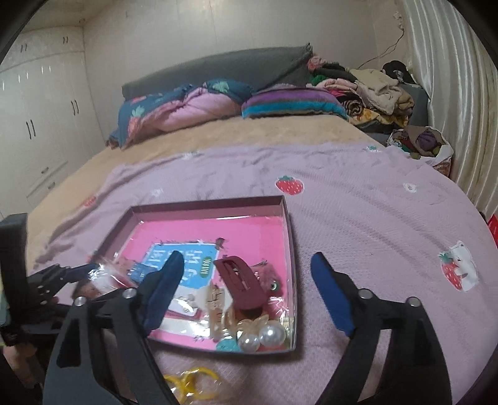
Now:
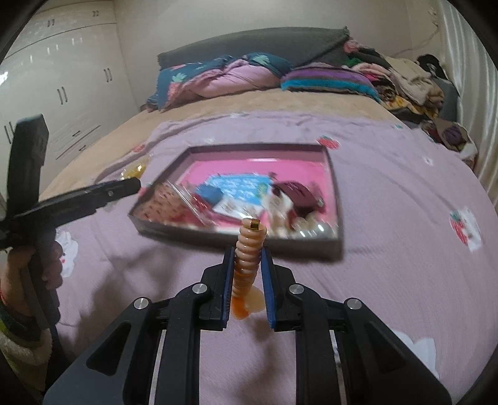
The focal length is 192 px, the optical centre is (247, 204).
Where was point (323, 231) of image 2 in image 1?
[273, 334]
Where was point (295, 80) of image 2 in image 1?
[256, 106]
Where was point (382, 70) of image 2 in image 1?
[348, 84]
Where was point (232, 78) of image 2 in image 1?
[192, 110]
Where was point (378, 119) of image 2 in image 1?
[347, 142]
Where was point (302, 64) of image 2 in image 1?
[265, 86]
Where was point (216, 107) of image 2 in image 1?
[173, 144]
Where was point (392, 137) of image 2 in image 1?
[365, 163]
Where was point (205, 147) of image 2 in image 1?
[148, 206]
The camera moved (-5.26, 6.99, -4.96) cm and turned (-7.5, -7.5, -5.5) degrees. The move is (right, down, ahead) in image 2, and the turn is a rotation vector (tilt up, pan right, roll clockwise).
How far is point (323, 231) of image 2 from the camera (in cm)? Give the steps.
Same point in image 1: (273, 334)
Lens distortion: too large to triangulate
Estimated depth ≈ 19.8 cm
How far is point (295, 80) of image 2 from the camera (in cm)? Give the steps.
Same point in image 1: (256, 106)
Lens distortion: too large to triangulate
Estimated depth ≈ 94.7 cm
